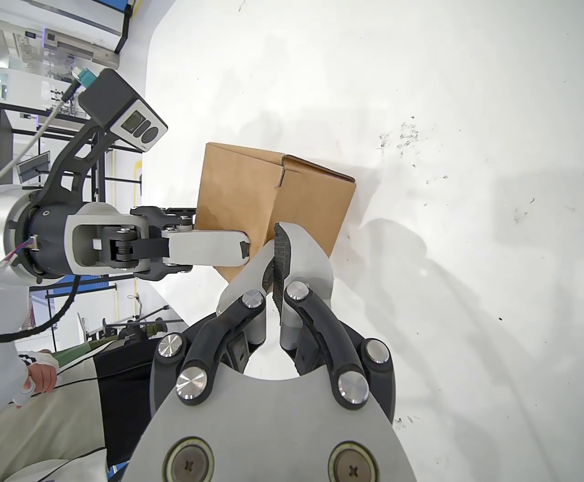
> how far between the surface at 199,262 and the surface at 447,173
15.5 cm
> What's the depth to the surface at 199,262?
13.3 cm
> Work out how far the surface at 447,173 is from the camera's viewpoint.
11.8 cm
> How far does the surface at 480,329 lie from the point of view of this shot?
10.9 cm
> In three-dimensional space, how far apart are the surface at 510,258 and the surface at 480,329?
4.1 cm
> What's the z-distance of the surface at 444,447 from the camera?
11.9 cm
